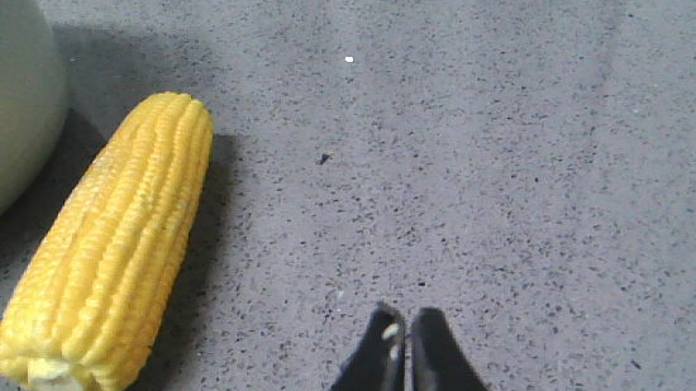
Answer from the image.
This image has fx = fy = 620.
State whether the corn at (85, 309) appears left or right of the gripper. Left
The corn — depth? Around 8.4 inches
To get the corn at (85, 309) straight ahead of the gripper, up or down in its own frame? Down
